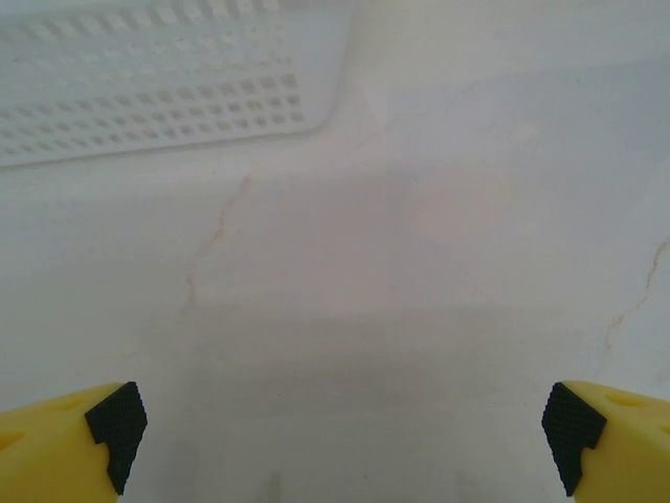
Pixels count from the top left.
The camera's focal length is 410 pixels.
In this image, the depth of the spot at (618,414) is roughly 3 in.
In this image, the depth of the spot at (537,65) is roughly 11 in.
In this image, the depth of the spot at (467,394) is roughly 6 in.
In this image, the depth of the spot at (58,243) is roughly 9 in.
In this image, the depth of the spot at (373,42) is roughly 12 in.
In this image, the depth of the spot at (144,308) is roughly 8 in.
